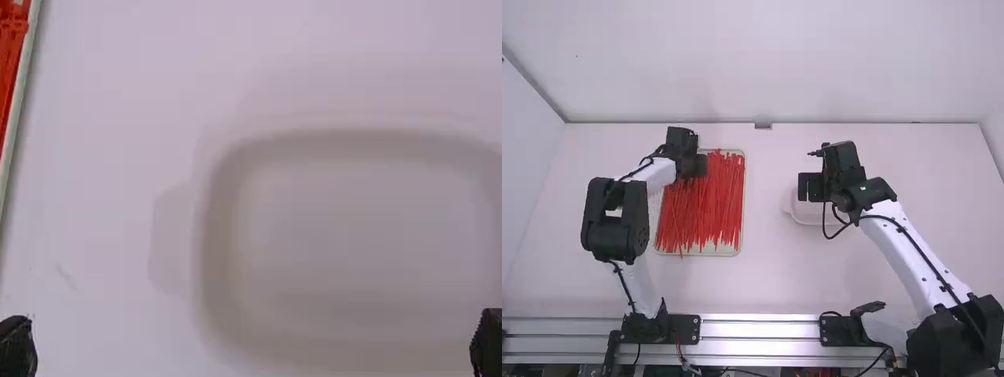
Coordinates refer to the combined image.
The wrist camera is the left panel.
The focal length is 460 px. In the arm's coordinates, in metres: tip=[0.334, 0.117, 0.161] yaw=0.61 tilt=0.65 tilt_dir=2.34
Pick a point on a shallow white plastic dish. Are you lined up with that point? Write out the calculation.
Shallow white plastic dish: pixel (364, 236)
Going straight down, the gripper lands at: (297, 284)
Offset right in the image: about 0.042 m
Offset up in the image: about 0.029 m
Image right, in the arm's axes = (cos(yaw), sin(yaw)) = (cos(0.61), sin(0.61)) = (0.820, 0.573)
Image up, in the arm's axes = (-sin(yaw), cos(yaw)) = (-0.573, 0.820)
Move = offset right * image right + offset up * image up = 0.042 * (0.820, 0.573) + 0.029 * (-0.573, 0.820) = (0.018, 0.048) m
New position = tip + move = (0.334, 0.117) + (0.018, 0.048) = (0.352, 0.165) m
Distance to move = sqrt(0.018^2 + 0.048^2) = 0.051 m
Lined up (within 0.02 m)? 0.051 >= 0.02, so no
